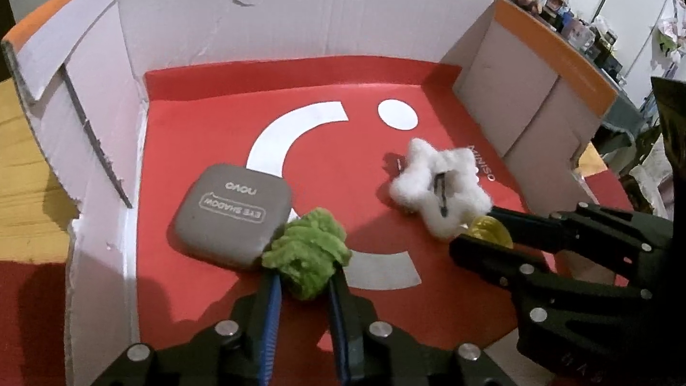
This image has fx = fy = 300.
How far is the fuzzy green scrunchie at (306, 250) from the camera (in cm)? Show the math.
Real size ≈ 2.8 cm
Opposite edges: (284, 227), (333, 274)
Apparent size = √((333 − 284)² + (274 − 227)²) = 68 px
Distance = focal length × real size / apparent size = 300 × 2.8 / 68 = 12.4 cm
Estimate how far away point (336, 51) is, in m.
0.189
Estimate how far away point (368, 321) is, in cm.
8.5
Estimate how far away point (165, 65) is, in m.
0.163
